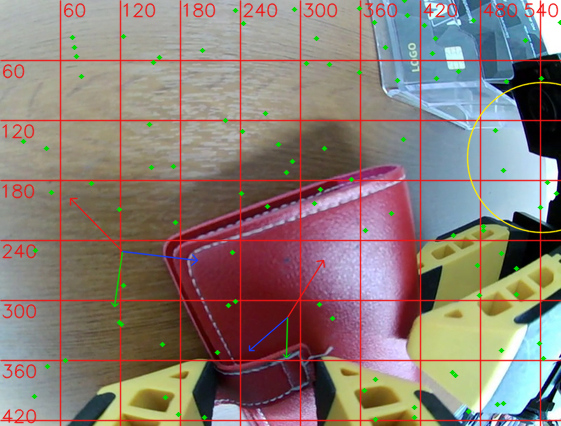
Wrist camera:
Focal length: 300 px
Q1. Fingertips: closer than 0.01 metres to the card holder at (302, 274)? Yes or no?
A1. no

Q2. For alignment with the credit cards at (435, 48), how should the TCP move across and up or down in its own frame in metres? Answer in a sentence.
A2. Move the gripper 0.072 metres right and 0.108 metres up.

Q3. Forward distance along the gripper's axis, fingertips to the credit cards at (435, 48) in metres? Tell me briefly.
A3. Approx. 0.063 metres.

